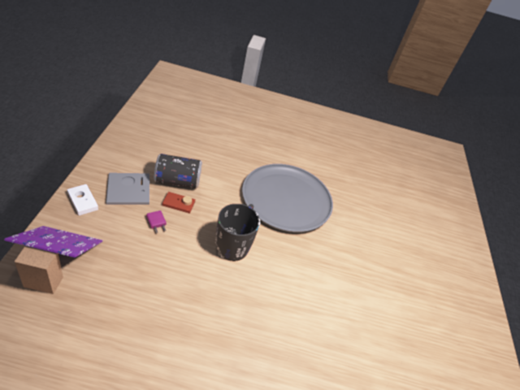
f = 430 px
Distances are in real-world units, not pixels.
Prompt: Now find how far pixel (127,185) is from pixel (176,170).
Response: About 0.13 meters

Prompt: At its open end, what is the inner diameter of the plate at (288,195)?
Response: About 0.23 meters

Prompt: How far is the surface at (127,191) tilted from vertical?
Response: About 90 deg

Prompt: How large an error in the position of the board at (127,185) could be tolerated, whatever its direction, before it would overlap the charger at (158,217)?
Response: About 0.03 meters

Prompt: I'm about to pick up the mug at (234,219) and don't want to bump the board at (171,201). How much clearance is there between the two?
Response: About 0.10 meters

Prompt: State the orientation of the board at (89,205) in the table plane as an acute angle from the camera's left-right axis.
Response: About 56 deg

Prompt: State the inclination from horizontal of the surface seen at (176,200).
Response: About 0 deg

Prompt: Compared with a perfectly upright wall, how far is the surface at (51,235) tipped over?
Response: About 51 deg

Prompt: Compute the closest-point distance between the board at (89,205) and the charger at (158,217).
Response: About 0.11 meters

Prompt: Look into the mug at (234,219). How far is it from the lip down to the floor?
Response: About 0.10 meters

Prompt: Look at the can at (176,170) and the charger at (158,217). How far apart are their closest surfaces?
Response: About 0.08 meters

